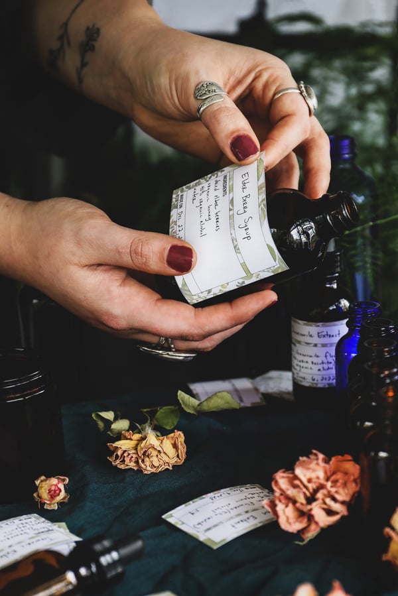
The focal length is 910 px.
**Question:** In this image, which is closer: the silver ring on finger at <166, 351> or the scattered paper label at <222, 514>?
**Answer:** the scattered paper label

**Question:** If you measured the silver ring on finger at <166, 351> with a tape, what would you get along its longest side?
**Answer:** 3.6cm

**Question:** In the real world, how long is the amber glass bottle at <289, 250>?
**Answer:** 11.3cm

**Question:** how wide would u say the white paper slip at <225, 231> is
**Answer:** 5.1cm

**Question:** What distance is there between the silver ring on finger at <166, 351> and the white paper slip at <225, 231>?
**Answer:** 12.2cm

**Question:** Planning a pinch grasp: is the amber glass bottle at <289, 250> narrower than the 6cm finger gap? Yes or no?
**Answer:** yes

